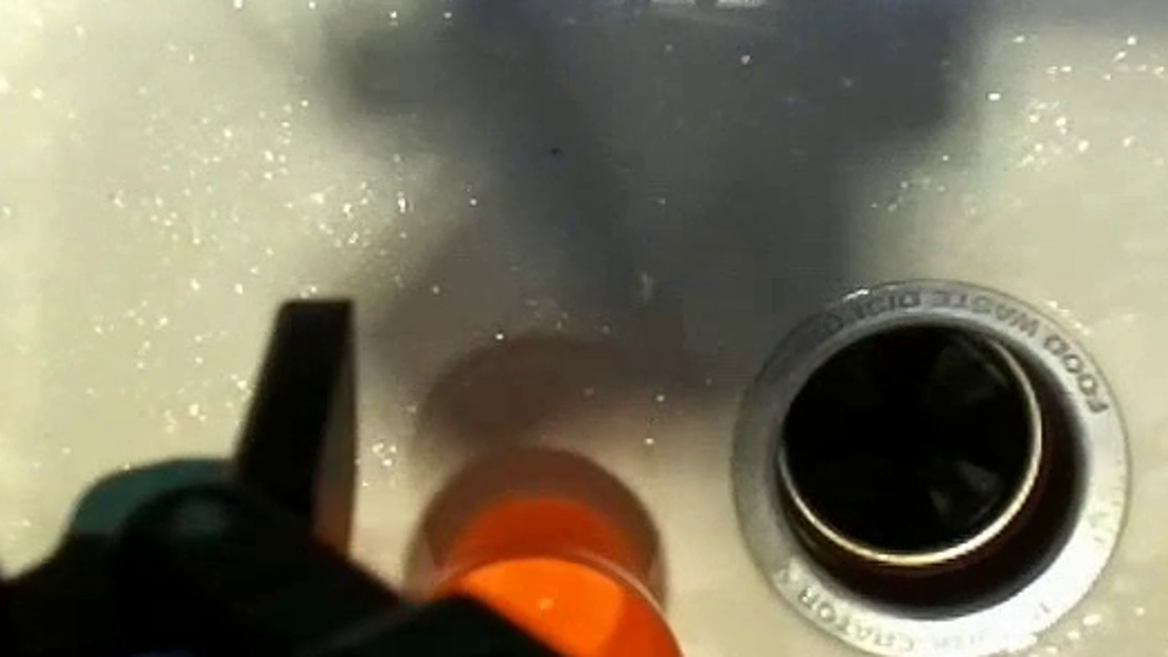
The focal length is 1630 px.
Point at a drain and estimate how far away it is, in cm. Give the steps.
Pixel: (928, 430)
Endpoints: (733, 473), (1124, 473)
Apparent size = 1124 - 733 = 391 px
Actual size: about 11.2 cm
Distance from the camera = focal length * actual size / apparent size = 1630 * 11.2 / 391 = 46.7 cm
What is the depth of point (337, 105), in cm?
47.5
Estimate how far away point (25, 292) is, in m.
0.485
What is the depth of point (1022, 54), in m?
0.459
